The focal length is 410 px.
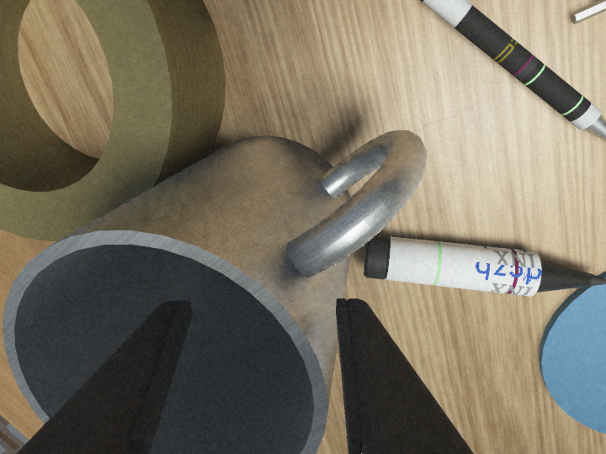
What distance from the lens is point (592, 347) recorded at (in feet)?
0.591

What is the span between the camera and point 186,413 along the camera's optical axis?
12.9 centimetres

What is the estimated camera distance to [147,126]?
129 mm

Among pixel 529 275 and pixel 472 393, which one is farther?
pixel 472 393

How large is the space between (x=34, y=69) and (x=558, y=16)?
211 mm

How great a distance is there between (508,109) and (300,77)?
8.0cm

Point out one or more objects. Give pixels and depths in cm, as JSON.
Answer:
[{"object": "mug", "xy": [230, 331], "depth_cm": 16.7}, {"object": "marker", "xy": [470, 266], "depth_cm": 16.1}, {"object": "pen", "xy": [521, 64], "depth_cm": 14.0}]

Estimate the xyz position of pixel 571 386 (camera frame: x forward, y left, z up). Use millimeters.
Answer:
(189, -125, -74)

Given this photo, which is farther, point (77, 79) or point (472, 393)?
point (472, 393)

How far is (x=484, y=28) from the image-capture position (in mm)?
137

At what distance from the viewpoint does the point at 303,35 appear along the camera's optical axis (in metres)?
0.156

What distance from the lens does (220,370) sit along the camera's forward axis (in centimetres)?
14.7

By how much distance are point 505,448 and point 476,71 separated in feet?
0.629

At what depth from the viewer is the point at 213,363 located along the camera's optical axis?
0.491 feet

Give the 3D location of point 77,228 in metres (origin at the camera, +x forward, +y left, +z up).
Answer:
(0.149, 0.083, 0.000)

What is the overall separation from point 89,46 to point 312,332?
0.161 m

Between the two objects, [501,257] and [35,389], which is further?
[501,257]

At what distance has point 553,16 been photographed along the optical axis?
0.140m
